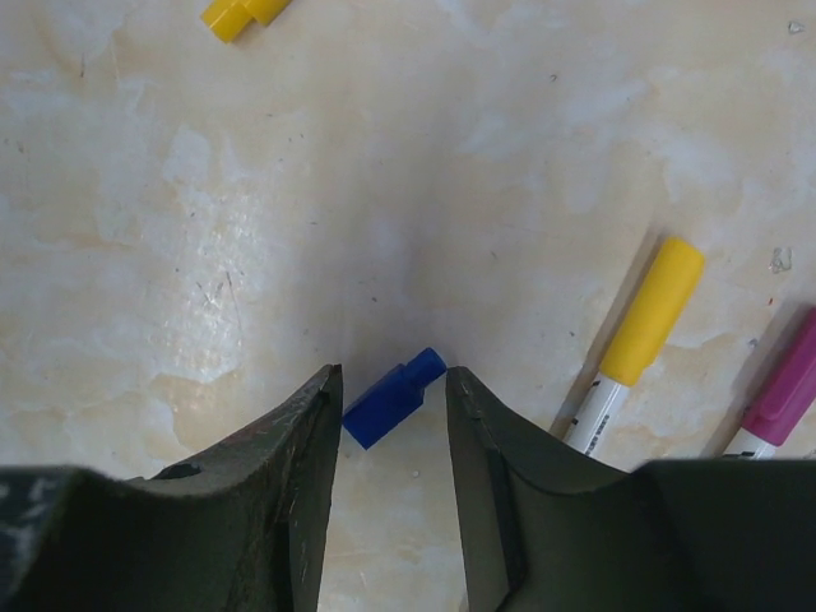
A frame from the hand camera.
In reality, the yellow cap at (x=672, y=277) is 1.3 cm wide.
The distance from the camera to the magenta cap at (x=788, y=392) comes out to 13.6 cm.
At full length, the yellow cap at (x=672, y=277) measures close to 4.2 cm.
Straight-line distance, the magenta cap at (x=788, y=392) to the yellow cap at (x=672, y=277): 4.6 cm.
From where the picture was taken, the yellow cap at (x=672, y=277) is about 13.4 cm away.
